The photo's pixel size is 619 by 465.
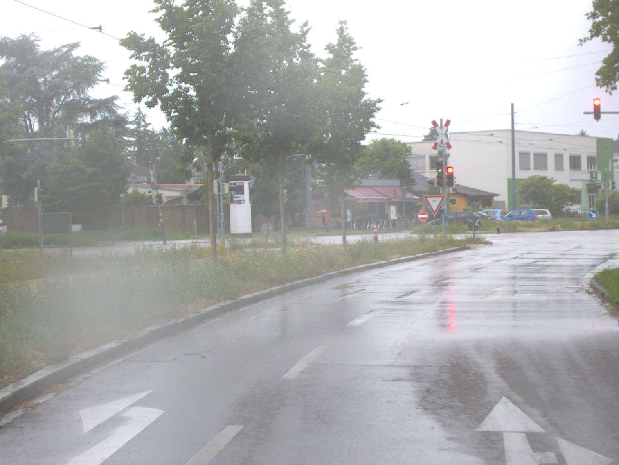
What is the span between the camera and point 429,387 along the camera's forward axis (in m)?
12.7

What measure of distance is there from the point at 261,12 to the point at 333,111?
6.15m

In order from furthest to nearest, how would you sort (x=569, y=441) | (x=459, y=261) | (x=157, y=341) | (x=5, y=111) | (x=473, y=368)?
(x=459, y=261) → (x=5, y=111) → (x=157, y=341) → (x=473, y=368) → (x=569, y=441)

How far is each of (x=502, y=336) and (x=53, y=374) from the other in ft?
22.4

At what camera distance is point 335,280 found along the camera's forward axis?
1242 inches

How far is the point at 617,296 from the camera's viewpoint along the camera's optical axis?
2471 centimetres

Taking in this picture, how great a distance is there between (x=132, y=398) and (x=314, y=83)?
832 inches

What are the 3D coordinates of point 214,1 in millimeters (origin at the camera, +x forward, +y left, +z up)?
(26288, 1792, 4303)

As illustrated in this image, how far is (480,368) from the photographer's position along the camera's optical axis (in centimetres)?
1425

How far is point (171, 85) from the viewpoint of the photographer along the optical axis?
26318 mm

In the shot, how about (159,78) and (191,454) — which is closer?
(191,454)

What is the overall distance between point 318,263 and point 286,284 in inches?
259

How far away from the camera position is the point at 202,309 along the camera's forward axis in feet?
66.8

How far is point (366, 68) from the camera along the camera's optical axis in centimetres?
3972

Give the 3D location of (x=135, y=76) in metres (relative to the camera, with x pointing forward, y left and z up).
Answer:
(26.32, 3.28, 2.91)

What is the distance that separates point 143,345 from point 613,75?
3192 cm

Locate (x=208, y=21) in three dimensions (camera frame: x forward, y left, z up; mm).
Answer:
(26053, 1872, 3889)

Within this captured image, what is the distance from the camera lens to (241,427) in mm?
10333

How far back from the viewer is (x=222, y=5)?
25393 millimetres

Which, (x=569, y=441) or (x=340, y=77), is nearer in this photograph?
(x=569, y=441)

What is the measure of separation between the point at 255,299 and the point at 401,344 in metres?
6.76

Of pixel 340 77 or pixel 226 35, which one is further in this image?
pixel 340 77

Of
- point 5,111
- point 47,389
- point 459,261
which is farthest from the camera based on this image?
point 459,261
